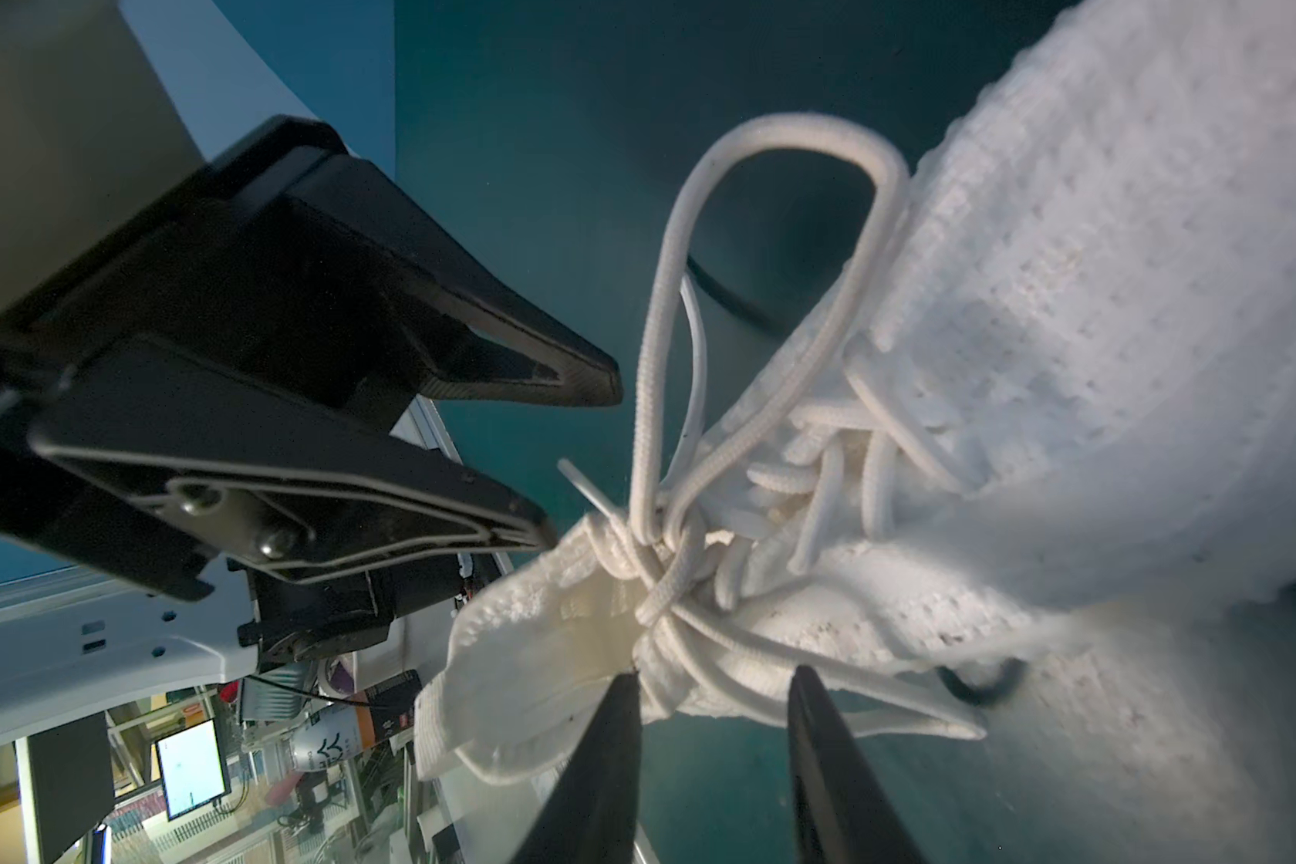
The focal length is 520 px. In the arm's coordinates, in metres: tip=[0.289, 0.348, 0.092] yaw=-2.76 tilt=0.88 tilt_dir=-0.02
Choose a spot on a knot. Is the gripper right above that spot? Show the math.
Knot: at (663, 568)
Where the gripper would land: (826, 612)
Offset right in the image: about -0.018 m
Offset up in the image: about 0.015 m
Image right, in the arm's axes = (cos(yaw), sin(yaw)) = (cos(-2.76), sin(-2.76)) = (-0.928, -0.372)
Image up, in the arm's axes = (-sin(yaw), cos(yaw)) = (0.372, -0.928)
Move = offset right * image right + offset up * image up = -0.018 * (-0.928, -0.372) + 0.015 * (0.372, -0.928) = (0.022, -0.007) m
Target = tip + move = (0.289, 0.348) + (0.022, -0.007) = (0.311, 0.341) m
Length of the move = sqrt(0.022^2 + (-0.007)^2) = 0.023 m
Lined up (within 0.02 m)? 0.023 >= 0.02, so no
